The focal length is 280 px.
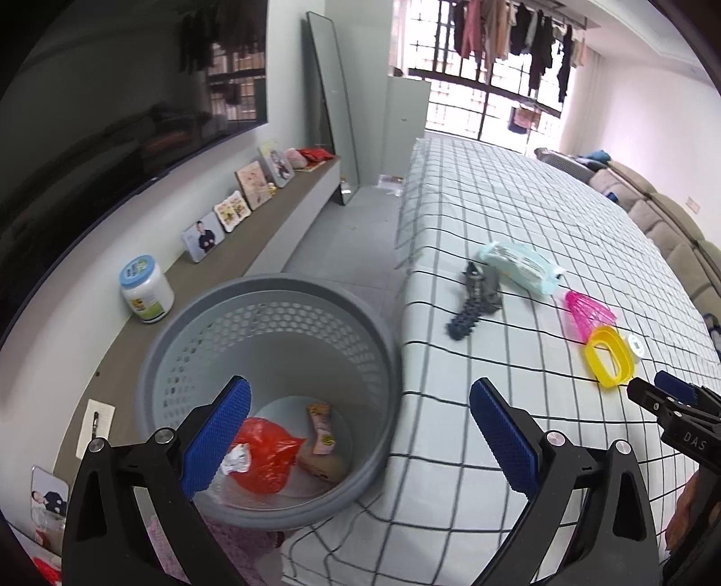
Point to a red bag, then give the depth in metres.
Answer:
(266,455), 0.285 metres

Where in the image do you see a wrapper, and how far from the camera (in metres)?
(322,428), 0.385 metres

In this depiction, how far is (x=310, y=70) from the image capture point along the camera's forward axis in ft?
4.640

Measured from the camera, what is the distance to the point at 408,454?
160 millimetres

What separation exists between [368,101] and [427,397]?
88.30 inches

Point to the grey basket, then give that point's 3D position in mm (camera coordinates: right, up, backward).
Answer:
(271,388), at (-147, -143, -424)

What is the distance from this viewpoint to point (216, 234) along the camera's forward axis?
0.895 metres

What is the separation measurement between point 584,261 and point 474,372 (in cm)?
34.0

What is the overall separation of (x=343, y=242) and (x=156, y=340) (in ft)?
4.731

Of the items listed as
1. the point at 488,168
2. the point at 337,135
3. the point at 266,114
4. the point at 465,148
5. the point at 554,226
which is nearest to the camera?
the point at 554,226

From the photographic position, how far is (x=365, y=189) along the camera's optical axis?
218.7cm

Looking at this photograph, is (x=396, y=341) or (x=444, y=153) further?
(x=444, y=153)

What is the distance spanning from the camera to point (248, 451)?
28.7cm

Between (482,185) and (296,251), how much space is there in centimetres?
117.8

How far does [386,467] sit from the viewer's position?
6.89 inches

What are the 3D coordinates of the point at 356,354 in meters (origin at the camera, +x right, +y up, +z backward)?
(-0.004, -0.063, -0.322)

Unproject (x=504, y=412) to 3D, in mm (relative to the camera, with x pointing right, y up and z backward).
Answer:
(50, -39, -81)

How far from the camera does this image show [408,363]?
8.30 inches

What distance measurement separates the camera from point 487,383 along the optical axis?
0.326ft

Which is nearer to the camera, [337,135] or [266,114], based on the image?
[266,114]
